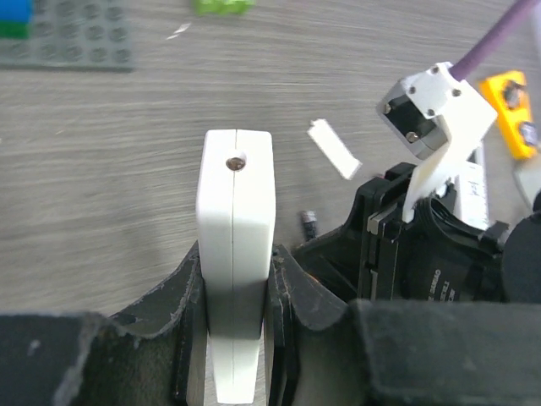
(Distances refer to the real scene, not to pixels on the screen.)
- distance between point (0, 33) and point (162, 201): 14 cm
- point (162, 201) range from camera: 27 cm
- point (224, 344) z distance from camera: 13 cm
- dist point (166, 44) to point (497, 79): 48 cm
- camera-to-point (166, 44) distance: 28 cm
